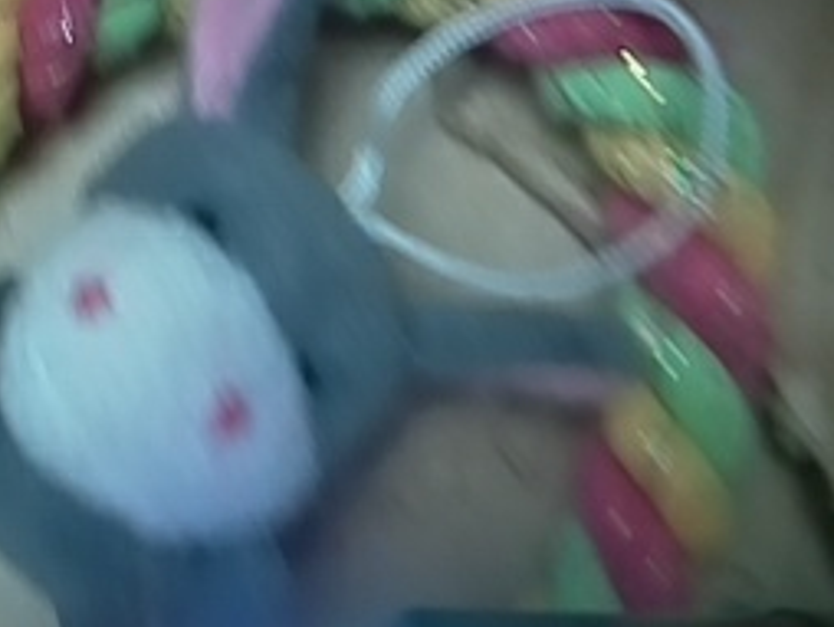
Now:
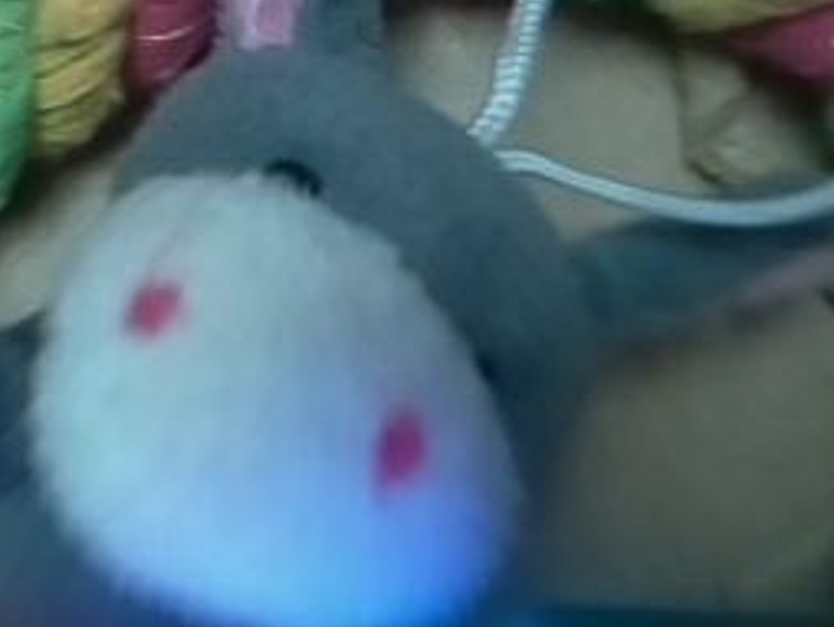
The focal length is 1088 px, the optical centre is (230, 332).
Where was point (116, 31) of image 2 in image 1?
[11, 82]
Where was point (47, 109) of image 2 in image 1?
out of view
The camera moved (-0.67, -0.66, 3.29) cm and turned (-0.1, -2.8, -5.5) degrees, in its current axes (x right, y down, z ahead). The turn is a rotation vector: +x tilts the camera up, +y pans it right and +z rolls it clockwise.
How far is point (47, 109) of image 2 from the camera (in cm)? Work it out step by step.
Same point in image 1: out of view, so can't triangulate
Depth ≈ 9.1 cm
